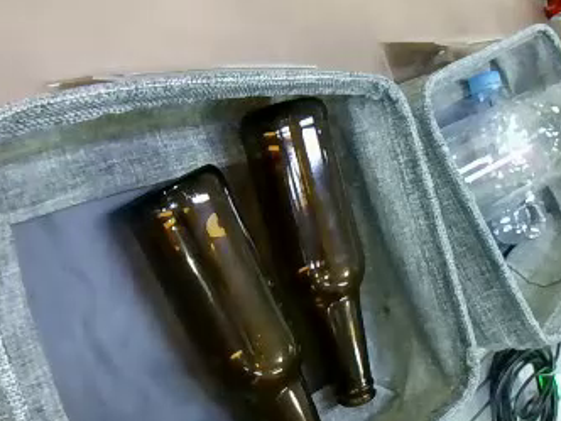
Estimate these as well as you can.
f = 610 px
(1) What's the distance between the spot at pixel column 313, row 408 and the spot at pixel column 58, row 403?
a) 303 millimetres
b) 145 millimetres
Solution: b) 145 millimetres
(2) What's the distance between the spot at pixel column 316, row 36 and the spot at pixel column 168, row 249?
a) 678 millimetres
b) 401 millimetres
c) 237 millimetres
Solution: c) 237 millimetres
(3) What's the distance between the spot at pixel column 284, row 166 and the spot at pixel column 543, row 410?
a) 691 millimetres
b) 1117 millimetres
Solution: a) 691 millimetres
